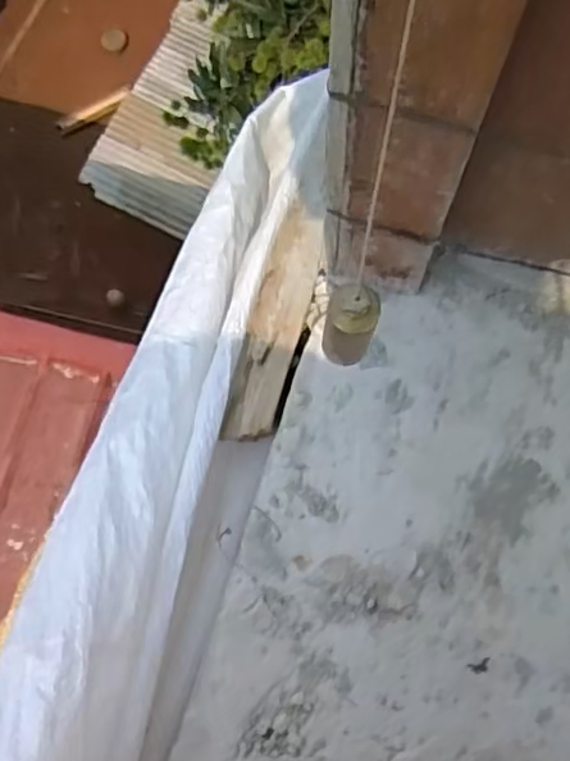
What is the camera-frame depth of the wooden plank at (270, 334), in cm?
51.4
